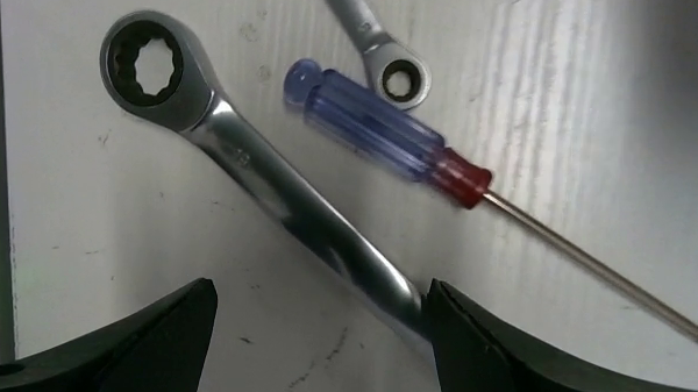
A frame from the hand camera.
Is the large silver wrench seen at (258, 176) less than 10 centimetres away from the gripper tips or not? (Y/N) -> Y
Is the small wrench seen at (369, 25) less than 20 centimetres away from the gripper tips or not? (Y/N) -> Y
